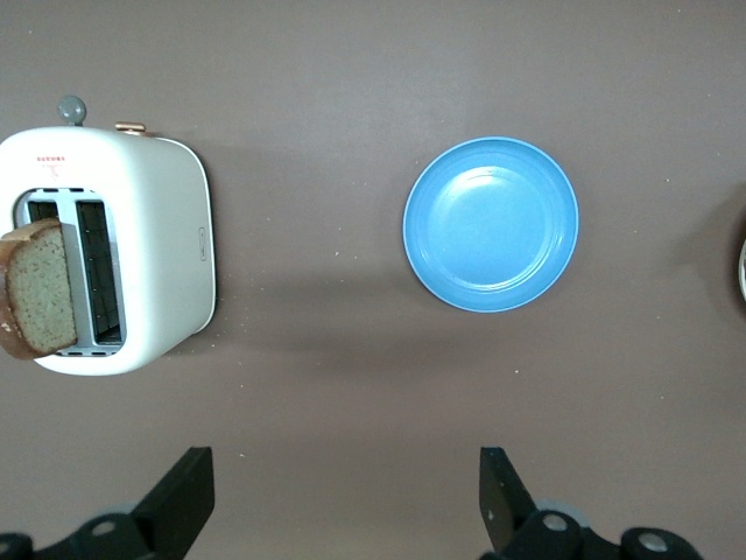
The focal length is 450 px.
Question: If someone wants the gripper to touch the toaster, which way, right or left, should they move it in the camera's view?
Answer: left

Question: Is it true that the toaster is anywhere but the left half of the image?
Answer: no

